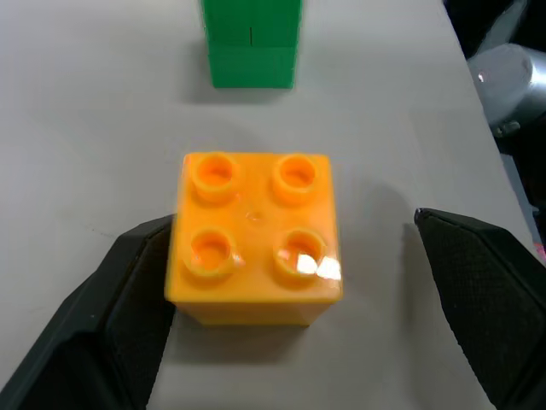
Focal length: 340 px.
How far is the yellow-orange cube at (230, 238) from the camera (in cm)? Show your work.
True size ≈ 3.6 cm
Endpoints: (172, 238), (337, 239)
Apparent size = √((337 − 172)² + (239 − 238)²) = 165 px
Distance from the camera = focal length × true size ÷ apparent size = 340 × 3.6 ÷ 165 = 7.4 cm
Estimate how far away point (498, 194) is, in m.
0.118
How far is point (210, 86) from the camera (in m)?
0.133
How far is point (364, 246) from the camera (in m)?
0.105
